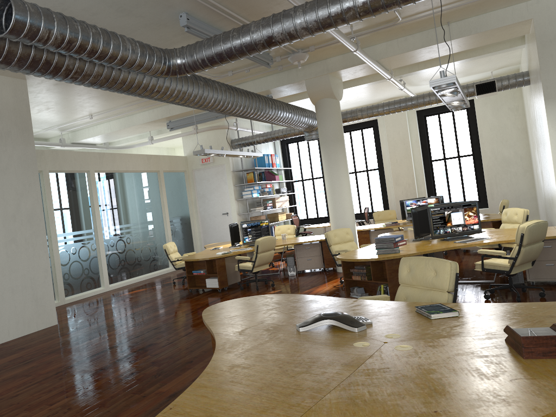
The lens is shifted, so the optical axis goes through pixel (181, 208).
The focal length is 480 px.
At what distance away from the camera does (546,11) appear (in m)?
7.86

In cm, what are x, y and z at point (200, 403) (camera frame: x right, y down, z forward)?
(9, 98, 242)

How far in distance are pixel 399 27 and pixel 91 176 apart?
24.3 ft

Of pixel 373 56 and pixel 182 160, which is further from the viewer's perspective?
pixel 182 160

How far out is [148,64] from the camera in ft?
18.1

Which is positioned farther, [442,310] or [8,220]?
[8,220]

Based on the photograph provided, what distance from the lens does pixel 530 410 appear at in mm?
1927

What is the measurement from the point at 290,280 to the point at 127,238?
481 centimetres

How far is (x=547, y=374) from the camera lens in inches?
88.2

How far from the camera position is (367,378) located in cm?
247

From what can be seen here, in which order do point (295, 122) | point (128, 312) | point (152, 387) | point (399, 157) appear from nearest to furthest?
point (152, 387)
point (128, 312)
point (295, 122)
point (399, 157)

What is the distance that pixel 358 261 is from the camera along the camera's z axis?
742 centimetres

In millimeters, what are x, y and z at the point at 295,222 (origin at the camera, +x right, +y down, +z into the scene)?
(3715, 470, 15716)

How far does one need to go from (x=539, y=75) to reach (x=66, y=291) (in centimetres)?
1005

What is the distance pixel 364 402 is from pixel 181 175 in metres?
13.4

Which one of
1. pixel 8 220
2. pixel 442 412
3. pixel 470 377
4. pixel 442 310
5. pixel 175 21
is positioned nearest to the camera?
pixel 442 412

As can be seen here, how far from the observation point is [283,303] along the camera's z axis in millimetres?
4511

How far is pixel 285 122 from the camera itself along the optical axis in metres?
10.5

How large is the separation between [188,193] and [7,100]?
8092 millimetres

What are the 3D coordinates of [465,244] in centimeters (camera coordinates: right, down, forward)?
(400, 51, 680)

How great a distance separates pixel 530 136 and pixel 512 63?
194cm

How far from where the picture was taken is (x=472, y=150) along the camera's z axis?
14.7m
